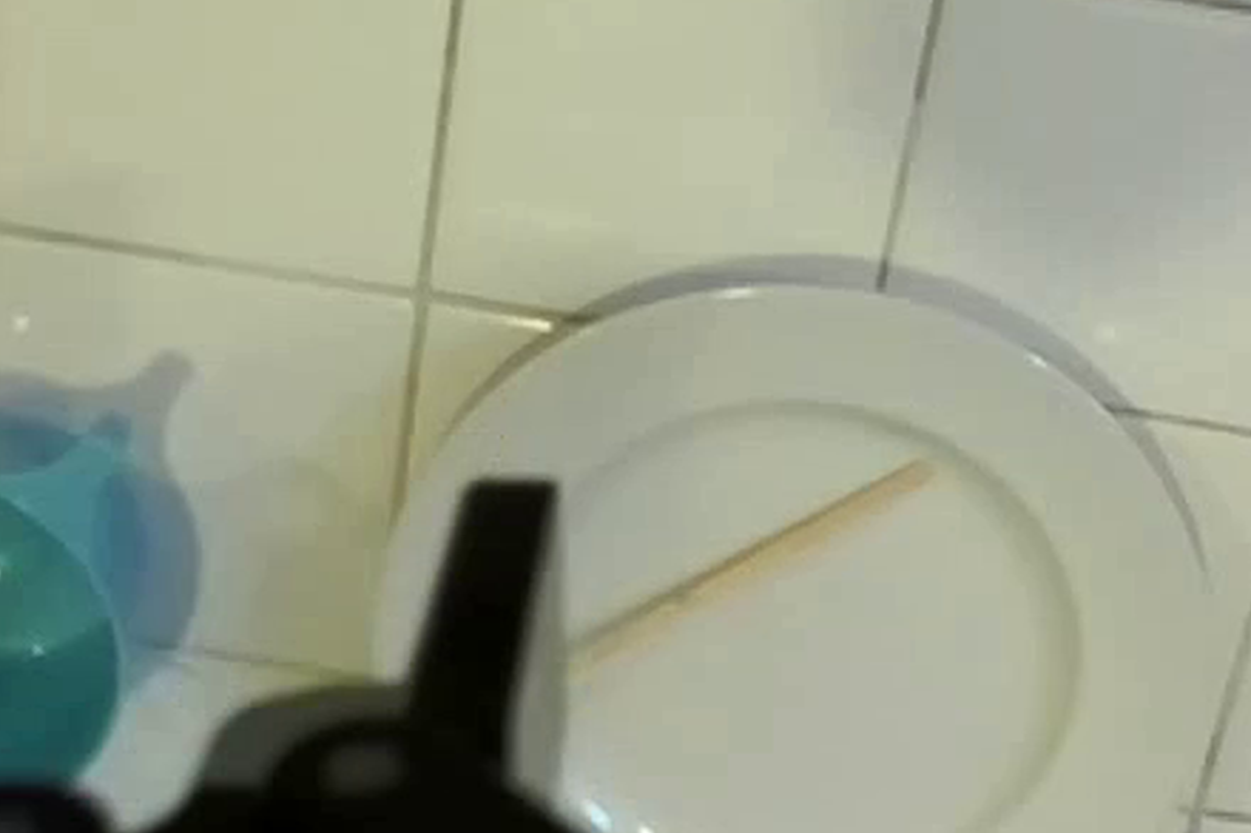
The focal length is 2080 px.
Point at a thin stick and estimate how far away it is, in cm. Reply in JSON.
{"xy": [885, 487], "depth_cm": 51.9}
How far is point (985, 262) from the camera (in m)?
0.510
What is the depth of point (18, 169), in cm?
51.5
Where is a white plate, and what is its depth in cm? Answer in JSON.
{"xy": [911, 729], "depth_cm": 54.3}
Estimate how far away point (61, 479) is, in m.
0.478
